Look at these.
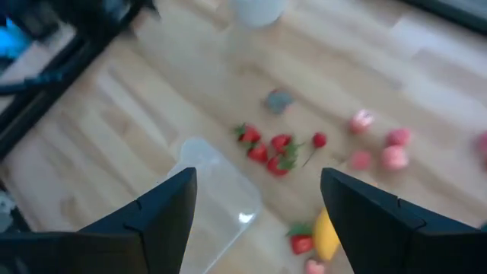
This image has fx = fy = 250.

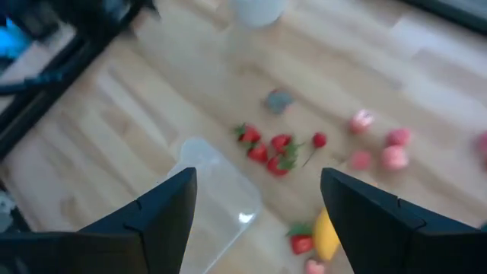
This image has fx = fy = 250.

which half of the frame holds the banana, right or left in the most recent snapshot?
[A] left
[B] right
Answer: [B] right
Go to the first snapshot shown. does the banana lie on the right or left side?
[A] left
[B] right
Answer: [B] right
